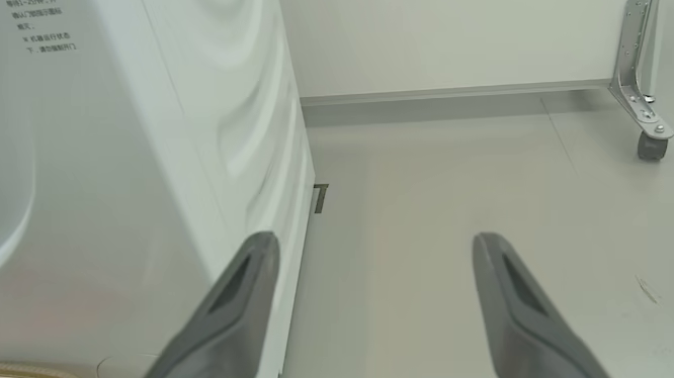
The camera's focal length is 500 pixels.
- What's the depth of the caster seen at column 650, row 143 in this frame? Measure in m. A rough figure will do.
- ~0.81 m
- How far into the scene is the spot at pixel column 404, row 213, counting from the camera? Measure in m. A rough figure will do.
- ~0.83 m
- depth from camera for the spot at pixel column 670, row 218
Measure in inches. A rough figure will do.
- ~28 in
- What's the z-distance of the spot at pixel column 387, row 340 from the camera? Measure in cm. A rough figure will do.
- ~61 cm
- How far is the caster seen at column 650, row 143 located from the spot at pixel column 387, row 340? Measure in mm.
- ~568 mm
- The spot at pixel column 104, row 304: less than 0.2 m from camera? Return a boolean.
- False
